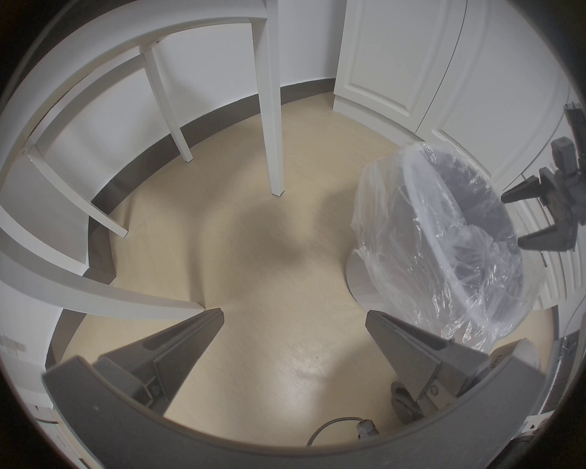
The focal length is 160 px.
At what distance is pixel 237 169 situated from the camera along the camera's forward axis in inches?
17.47

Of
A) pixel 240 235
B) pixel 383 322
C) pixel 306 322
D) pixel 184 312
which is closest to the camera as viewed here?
pixel 383 322

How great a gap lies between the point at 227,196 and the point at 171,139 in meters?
0.350

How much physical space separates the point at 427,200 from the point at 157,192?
0.642m

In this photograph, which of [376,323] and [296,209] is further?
[296,209]

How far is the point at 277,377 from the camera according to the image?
0.227 m

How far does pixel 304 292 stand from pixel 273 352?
13.0 cm

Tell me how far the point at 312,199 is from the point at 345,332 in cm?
31.3

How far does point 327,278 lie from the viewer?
31.2 centimetres

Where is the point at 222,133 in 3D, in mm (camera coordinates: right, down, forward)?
(-284, -409, 539)

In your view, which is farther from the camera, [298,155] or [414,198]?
[298,155]

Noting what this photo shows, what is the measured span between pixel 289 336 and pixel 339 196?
1.146ft

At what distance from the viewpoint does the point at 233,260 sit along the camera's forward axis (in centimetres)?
32.4

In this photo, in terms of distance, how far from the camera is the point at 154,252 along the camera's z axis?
12.76 inches

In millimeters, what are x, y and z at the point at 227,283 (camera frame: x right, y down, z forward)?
(-134, 99, 303)

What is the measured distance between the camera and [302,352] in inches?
9.81

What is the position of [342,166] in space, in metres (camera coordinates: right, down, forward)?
(0.156, -0.213, 0.459)

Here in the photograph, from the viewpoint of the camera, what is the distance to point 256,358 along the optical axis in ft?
0.795

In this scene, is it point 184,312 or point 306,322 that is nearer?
point 184,312

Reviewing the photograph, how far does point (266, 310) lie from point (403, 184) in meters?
0.289

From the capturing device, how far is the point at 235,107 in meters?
0.517

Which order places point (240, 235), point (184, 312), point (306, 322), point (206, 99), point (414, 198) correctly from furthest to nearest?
point (206, 99), point (240, 235), point (306, 322), point (184, 312), point (414, 198)

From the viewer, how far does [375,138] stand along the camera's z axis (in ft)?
1.816
